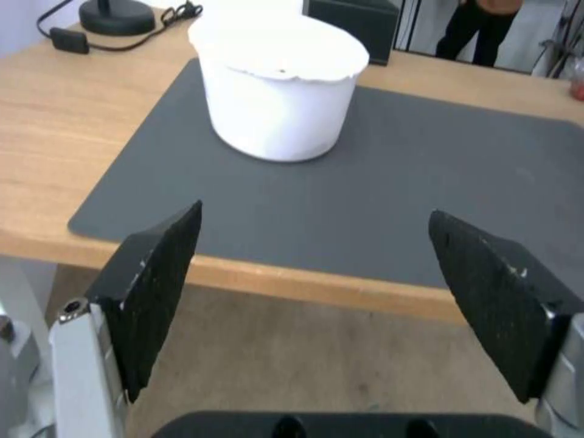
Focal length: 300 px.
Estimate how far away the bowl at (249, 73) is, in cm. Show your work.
True size ≈ 18.4 cm
Endpoints: (196, 52), (346, 112)
Size in pixels = √((346 − 196)² + (112 − 52)²) = 162 px
Distance = focal length × true size ÷ size in pixels = 300 × 18.4 ÷ 162 = 34.1 cm
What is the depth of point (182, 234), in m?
0.110
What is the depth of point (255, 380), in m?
0.961
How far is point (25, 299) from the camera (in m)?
0.382
